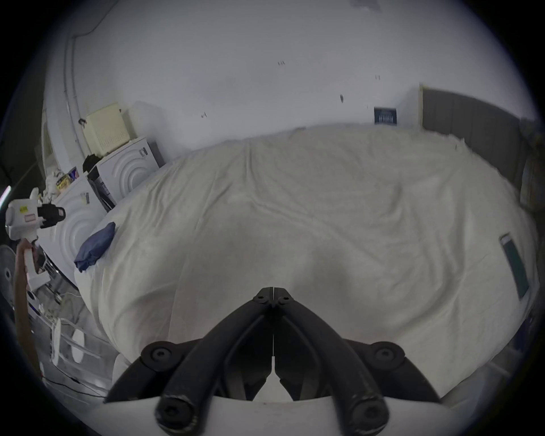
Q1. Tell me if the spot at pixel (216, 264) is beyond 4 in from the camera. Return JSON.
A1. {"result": true}

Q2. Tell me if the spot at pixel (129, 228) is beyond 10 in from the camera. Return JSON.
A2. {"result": true}

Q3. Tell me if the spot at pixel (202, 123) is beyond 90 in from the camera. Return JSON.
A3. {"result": false}

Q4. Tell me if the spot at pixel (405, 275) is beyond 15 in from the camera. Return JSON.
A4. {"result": false}

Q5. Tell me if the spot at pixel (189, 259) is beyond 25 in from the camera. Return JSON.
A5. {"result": false}

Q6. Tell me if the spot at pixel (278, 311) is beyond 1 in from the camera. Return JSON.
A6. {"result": true}

